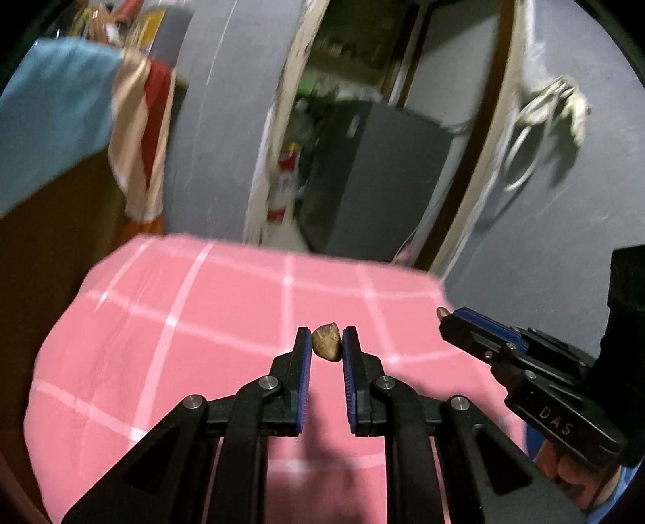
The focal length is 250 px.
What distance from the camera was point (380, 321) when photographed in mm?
283

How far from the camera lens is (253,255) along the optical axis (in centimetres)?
31.1

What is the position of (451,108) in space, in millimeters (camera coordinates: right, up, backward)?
(696, 890, -999)

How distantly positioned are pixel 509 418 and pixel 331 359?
239mm

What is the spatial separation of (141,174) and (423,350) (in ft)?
1.56

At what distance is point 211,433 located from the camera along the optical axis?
6.4cm

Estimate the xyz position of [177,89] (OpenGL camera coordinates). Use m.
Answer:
(-0.327, 0.407, -0.364)

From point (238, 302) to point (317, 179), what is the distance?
1195mm

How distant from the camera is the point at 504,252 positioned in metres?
0.74

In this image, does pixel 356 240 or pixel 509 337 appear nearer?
pixel 509 337

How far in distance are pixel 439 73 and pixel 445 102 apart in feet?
0.91

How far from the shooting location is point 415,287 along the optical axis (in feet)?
1.15

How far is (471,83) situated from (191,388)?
152.7 centimetres

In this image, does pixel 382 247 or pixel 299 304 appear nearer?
pixel 299 304

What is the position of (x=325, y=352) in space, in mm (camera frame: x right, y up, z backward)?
(1, -40, -120)

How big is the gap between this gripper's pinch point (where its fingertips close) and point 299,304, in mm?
141

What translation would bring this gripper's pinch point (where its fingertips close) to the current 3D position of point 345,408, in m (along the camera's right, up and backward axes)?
(0.017, -0.075, -0.046)

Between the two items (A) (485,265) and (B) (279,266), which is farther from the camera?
(A) (485,265)

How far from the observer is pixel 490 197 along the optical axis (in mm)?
745

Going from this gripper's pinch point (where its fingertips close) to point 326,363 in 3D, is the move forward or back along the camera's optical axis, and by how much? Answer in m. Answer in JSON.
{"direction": "forward", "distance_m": 0.082}

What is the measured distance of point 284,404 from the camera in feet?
0.25

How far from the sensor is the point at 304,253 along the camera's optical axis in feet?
4.47

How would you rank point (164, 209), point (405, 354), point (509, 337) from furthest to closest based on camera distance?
1. point (164, 209)
2. point (405, 354)
3. point (509, 337)

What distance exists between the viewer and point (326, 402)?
0.18 metres

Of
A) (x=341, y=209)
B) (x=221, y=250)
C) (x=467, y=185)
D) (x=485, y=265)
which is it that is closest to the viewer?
(x=221, y=250)

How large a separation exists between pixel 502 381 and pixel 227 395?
0.587 ft

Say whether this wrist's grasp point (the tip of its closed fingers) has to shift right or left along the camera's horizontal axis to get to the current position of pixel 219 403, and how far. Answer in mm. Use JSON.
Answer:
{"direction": "left", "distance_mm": 37}
